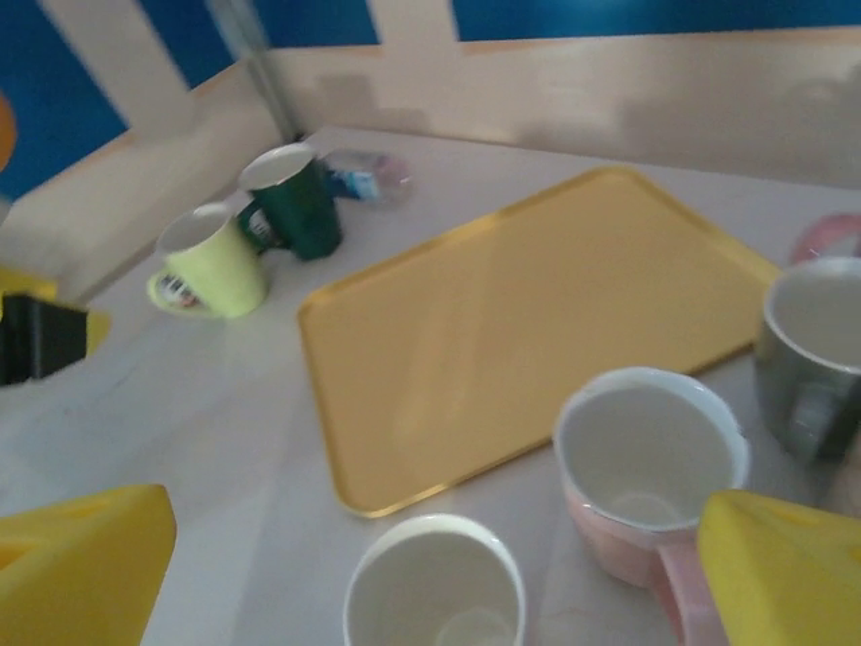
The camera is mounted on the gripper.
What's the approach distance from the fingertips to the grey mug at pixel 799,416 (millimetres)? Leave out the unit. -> 141
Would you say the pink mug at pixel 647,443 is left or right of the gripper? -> right
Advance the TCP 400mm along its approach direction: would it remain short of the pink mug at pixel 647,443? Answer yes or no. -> no
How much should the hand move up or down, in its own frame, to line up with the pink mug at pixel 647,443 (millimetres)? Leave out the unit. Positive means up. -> -122
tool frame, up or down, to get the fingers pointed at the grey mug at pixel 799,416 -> down
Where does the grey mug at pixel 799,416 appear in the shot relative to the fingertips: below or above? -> above
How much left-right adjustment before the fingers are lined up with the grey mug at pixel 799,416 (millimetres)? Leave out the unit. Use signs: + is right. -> 179
